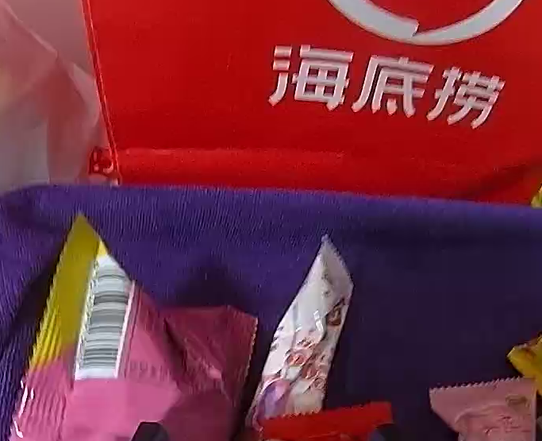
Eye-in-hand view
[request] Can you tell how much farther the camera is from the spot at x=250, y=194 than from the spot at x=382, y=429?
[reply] 11cm
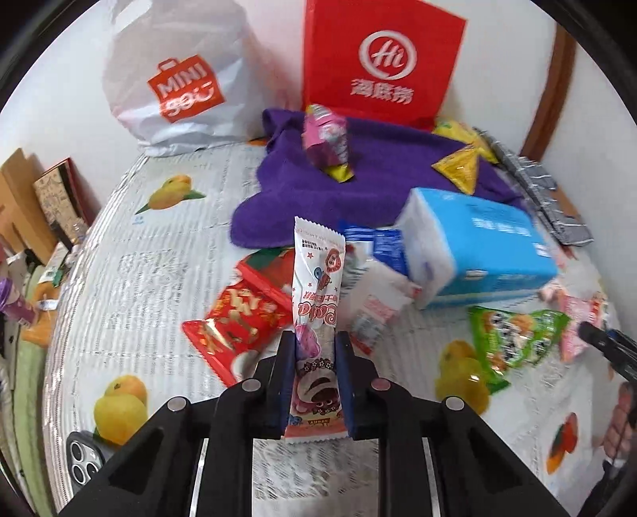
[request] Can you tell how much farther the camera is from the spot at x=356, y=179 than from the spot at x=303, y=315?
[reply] 16cm
